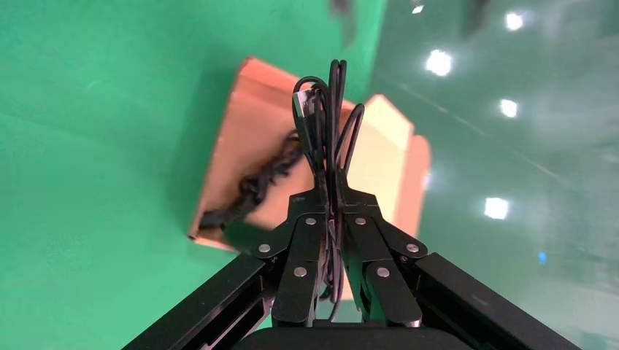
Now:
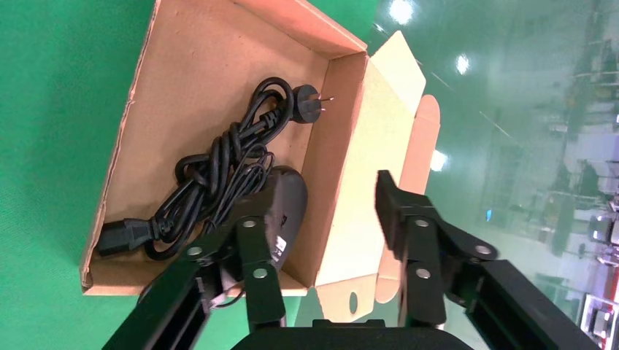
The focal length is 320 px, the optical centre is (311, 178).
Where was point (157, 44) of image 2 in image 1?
[231, 114]
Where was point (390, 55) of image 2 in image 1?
[377, 110]
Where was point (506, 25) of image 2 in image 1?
[487, 79]
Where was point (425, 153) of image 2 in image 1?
[418, 179]
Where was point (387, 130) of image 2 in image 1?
[381, 161]
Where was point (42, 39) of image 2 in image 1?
[179, 116]
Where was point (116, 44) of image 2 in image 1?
[211, 116]
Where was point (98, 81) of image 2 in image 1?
[202, 135]
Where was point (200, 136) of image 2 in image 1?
[253, 164]
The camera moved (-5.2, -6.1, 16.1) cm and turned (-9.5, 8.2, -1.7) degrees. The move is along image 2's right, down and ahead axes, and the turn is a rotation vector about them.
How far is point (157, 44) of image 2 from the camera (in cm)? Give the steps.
Same point in image 1: (231, 114)
Lens distortion: small
Corrected for the turn = (231, 114) rotated by (9.5, -8.2, 1.7) degrees = (178, 48)
Parallax in x = 178 − 157 = 21 px
Pixels from centre = 178 − 311 = -133 px
Depth = (focal length × move right − pixels from centre × move ahead) ÷ parallax = (320 × (-5.2) − (-133) × 16.1) ÷ 21 = (-1664 − (-2141.3)) ÷ 21 = 477.3 ÷ 21 = 22.7 cm
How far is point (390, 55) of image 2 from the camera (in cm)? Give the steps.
Same point in image 1: (377, 110)
Lens distortion: small
Corrected for the turn = (377, 110) rotated by (9.5, -8.2, 1.7) degrees = (335, 55)
Parallax in x = 335 − 390 = -55 px
Pixels from centre = 335 − 311 = 24 px
Depth = (focal length × move right − pixels from centre × move ahead) ÷ parallax = (320 × (-5.2) − 24 × 16.1) ÷ (-55) = (-1664 − 386.4) ÷ (-55) = -2050.4 ÷ (-55) = 37.3 cm
